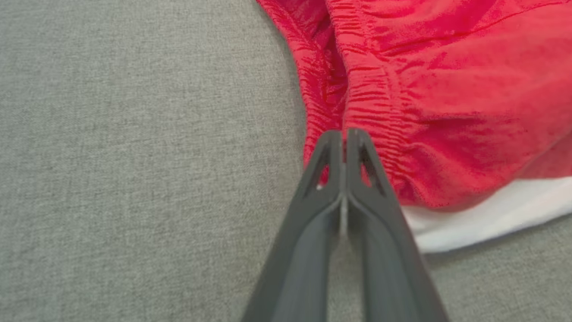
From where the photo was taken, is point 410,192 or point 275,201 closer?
point 410,192

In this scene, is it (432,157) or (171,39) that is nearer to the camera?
(432,157)

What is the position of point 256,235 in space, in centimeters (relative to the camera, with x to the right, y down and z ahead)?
(-1.2, 3.0, 15.6)

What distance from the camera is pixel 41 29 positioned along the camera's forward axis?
0.740 ft

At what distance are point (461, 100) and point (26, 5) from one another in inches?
10.67

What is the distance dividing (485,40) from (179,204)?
15.7 cm

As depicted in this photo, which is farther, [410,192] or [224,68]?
[224,68]

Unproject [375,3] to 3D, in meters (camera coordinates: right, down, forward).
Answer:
(0.049, -0.087, 0.191)

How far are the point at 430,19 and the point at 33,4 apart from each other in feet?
0.819

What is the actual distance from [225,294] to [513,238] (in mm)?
123

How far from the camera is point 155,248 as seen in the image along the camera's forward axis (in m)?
0.153

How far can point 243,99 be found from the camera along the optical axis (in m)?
0.193

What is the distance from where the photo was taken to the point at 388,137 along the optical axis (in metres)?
0.134

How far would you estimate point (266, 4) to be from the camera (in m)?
0.225

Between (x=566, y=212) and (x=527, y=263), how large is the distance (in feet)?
0.113

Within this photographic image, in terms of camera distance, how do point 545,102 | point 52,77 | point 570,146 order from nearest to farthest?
point 545,102, point 570,146, point 52,77

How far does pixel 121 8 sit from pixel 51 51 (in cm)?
5.0

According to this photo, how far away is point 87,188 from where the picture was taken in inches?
6.53

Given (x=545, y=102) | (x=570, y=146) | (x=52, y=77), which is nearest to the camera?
(x=545, y=102)

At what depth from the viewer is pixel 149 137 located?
0.180 metres

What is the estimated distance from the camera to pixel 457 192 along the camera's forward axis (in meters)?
0.133

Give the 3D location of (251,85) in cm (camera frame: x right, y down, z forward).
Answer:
(-1.8, -4.1, 19.8)

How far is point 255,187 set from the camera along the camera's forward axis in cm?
16.6
